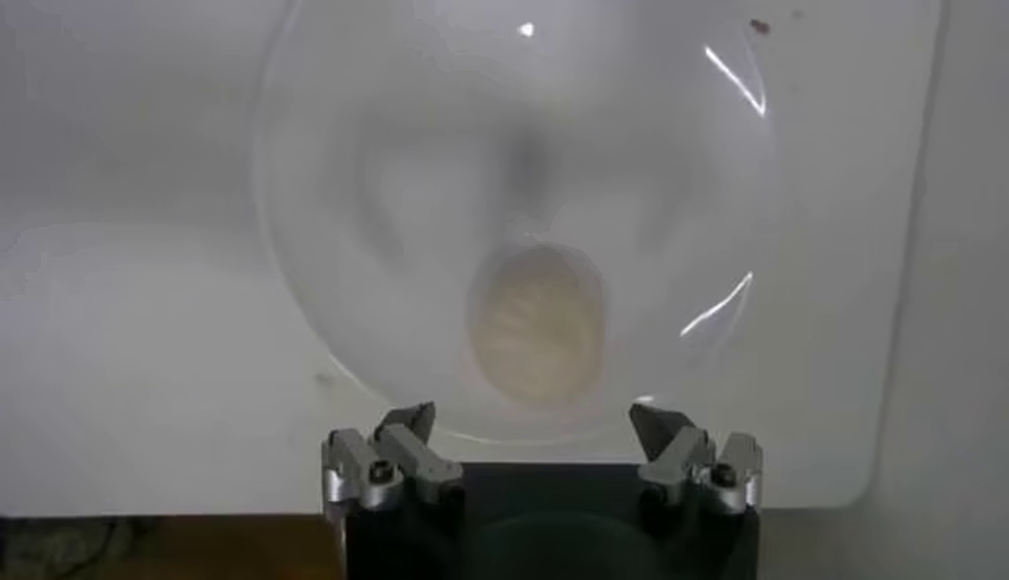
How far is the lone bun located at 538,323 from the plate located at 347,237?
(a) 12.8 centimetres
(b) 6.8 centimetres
a
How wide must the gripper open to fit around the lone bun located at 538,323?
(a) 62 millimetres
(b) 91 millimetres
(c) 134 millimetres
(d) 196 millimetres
b
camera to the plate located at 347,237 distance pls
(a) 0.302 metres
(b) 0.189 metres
a
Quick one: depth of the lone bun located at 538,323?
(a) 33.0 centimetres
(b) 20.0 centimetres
a
